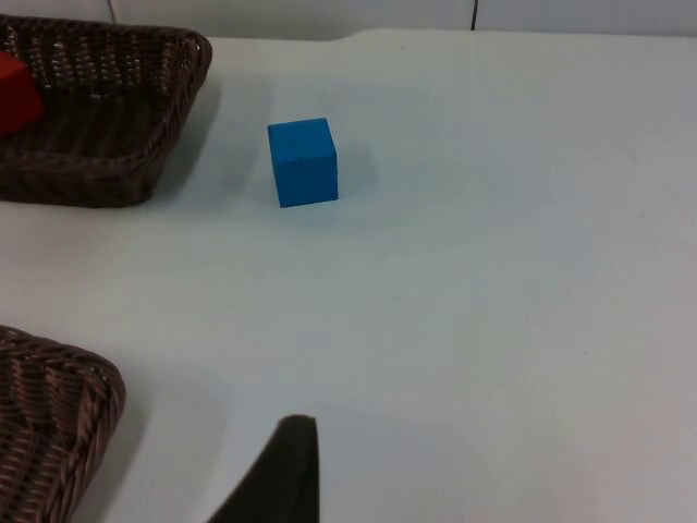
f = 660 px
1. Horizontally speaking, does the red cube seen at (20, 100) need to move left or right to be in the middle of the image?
Right
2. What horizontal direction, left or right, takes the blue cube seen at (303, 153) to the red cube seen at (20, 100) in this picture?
Left
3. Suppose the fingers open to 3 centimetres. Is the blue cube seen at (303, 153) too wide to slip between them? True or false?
True
